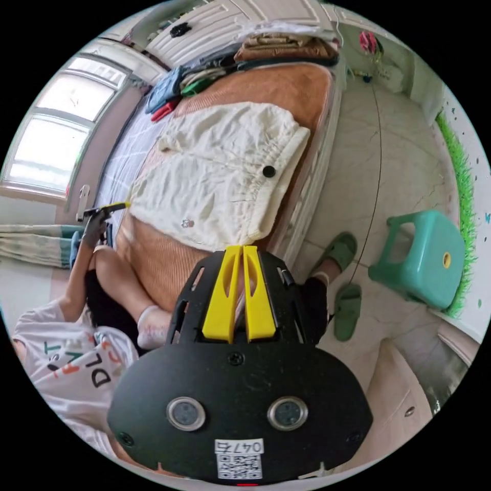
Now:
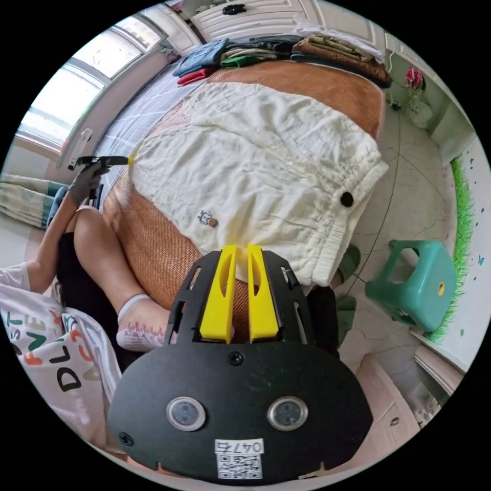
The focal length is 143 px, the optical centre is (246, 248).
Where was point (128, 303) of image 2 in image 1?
[143, 313]
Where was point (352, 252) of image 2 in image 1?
[346, 240]
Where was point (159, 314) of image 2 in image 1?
[164, 318]
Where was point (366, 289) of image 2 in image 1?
[370, 273]
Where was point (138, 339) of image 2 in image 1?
[151, 338]
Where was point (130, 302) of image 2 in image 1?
[144, 312]
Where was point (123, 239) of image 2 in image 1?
[135, 267]
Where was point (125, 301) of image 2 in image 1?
[141, 312]
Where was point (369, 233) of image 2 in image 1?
[362, 216]
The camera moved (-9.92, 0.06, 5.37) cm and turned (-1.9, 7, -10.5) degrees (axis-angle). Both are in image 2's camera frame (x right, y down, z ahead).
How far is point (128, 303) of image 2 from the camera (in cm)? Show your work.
In image 1: (143, 313)
Lens distortion: too large to triangulate
Depth ~ 20.1 cm
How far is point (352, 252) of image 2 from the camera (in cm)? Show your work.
In image 1: (346, 240)
Lens distortion: too large to triangulate
Depth ~ 52.5 cm
